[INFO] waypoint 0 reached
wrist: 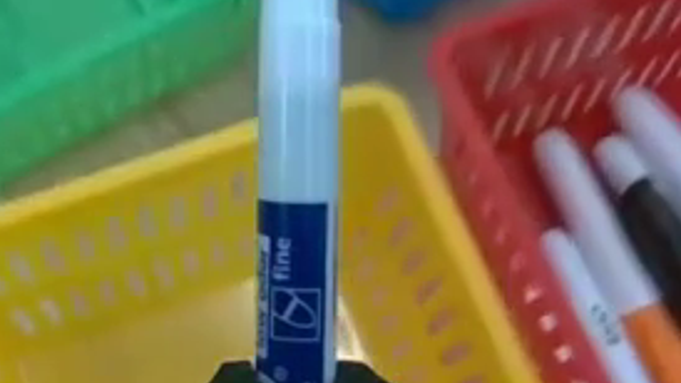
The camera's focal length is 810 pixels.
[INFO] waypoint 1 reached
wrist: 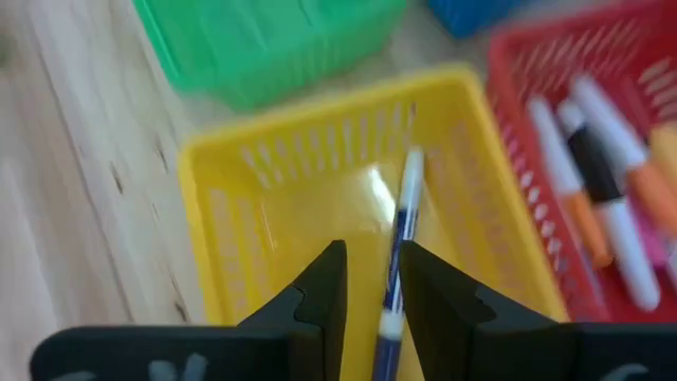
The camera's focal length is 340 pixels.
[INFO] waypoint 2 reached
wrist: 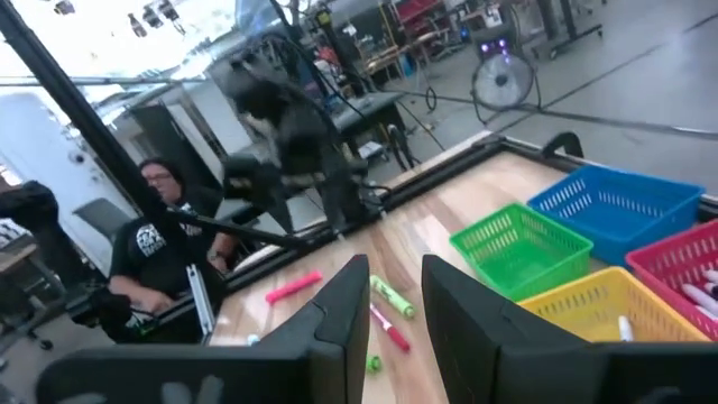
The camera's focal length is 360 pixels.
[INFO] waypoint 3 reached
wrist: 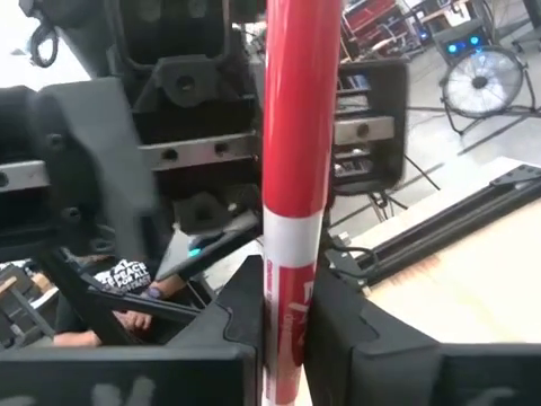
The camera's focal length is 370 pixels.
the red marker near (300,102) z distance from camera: 2 inches.
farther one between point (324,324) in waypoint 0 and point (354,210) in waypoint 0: Point (354,210) in waypoint 0.
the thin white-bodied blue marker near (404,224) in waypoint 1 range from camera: 6 inches.
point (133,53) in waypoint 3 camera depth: 6 inches.
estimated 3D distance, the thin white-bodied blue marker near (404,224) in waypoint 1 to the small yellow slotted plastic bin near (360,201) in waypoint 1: 1 inch.
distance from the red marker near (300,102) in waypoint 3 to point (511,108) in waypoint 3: 141 inches.
